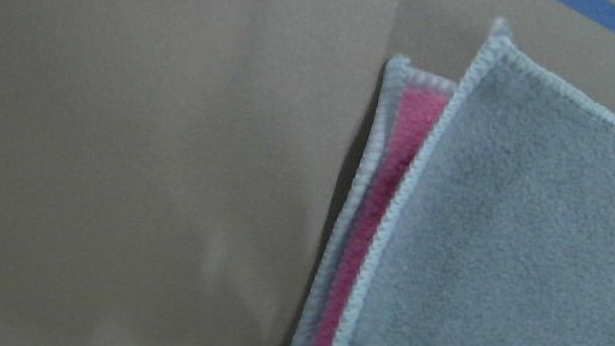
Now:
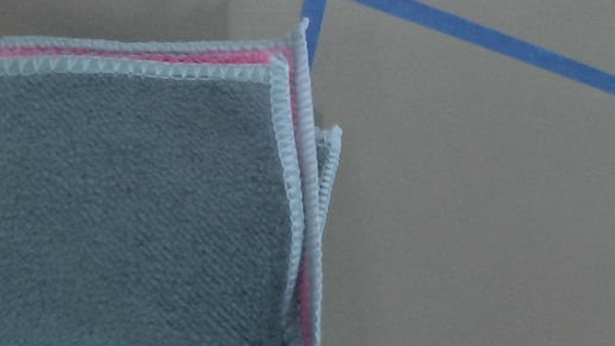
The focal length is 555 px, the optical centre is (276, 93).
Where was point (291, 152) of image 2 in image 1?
out of view
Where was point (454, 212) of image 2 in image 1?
out of view
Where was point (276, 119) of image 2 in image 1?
out of view
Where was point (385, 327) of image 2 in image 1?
out of view
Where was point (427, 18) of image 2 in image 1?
out of view
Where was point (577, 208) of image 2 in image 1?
out of view
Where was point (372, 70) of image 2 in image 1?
out of view
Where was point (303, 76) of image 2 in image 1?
out of view
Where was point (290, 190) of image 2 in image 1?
out of view
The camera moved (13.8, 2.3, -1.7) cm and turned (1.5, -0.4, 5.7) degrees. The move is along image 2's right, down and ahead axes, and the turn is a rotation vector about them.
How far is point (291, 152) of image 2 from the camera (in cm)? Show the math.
Match in image 1: out of view, so can't triangulate
Depth by eye ~ 18.3 cm
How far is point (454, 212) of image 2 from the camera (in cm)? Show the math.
Match in image 1: out of view, so can't triangulate
Depth by eye ~ 25.4 cm
